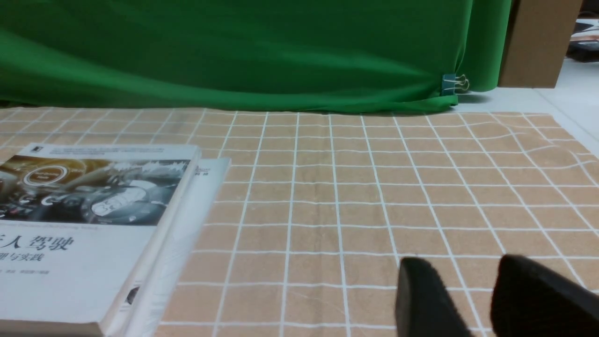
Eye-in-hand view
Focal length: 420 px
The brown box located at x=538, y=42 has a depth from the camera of 0.654 m.
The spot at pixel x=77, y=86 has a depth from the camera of 0.636 m.
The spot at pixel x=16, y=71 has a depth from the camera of 0.621 m.
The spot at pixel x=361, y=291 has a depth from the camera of 0.328 m.
